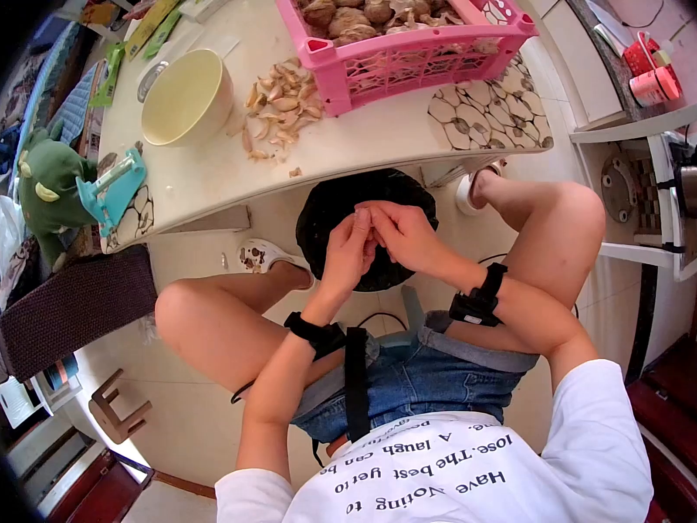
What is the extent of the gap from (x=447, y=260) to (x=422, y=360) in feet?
0.647

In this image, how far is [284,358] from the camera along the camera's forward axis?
1.005ft

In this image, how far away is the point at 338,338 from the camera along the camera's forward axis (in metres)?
0.369

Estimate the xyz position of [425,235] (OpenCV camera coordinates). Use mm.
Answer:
(85, -29, 290)

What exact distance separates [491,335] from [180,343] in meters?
0.428

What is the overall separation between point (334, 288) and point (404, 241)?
0.321ft

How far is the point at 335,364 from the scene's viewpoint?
39.0 centimetres

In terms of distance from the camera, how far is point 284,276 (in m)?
0.623

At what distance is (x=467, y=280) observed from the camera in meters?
0.288

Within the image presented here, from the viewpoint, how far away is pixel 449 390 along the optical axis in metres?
0.321

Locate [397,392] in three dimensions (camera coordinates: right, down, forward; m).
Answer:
(0.065, 0.180, 0.332)

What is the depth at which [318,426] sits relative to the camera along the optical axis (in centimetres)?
35.2

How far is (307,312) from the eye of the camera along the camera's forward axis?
0.321m

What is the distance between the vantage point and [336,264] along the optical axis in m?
0.318

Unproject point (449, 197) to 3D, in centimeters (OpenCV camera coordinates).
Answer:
(28.3, -18.1, 70.4)

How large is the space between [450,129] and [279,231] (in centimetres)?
64.1
